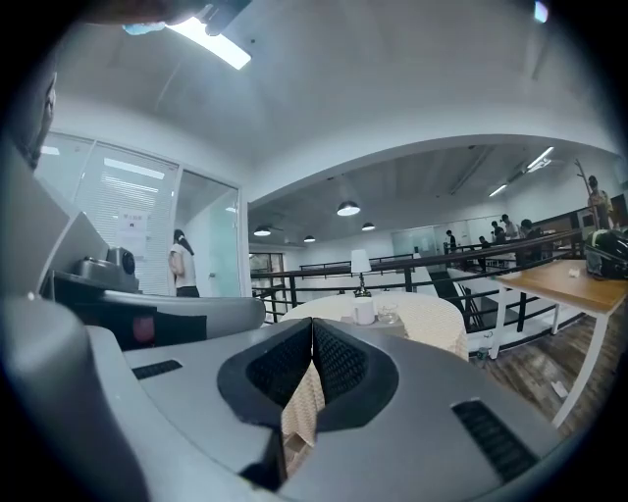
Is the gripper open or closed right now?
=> The gripper looks closed, with its tips meeting.
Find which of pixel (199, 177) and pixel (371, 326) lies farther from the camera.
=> pixel (199, 177)
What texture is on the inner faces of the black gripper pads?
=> A raised grid-like pattern
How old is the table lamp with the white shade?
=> Can't tell from the photo
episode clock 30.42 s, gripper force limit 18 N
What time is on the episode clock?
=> 30.42 s
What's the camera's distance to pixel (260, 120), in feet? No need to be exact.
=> 6
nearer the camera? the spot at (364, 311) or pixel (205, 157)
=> spot at (364, 311)
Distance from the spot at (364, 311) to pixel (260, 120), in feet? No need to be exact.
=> 9
